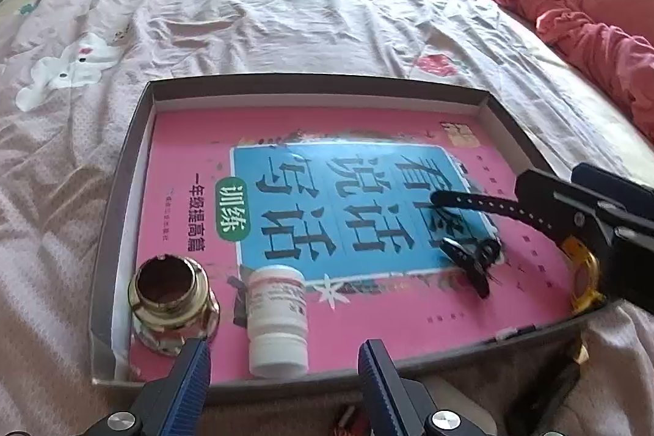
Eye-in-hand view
Input: Sweeping your eyes across the image from left to right, which do you reach first, the yellow tape measure at (582, 281) or the black hair clip at (471, 259)?
Output: the black hair clip
Input: If you flipped this picture across its horizontal axis, on which side of the yellow tape measure at (582, 281) would the brass lamp socket at (170, 299) be: left or right?
Output: left
Input: Which half of the photo could you skip when looking for the brass lamp socket at (170, 299), right or left?
Output: right
Input: In image pixel coordinates, with x growing rightward, does the black hair clip at (471, 259) have a smaller x value than the white pill bottle at (277, 320)?
Output: no
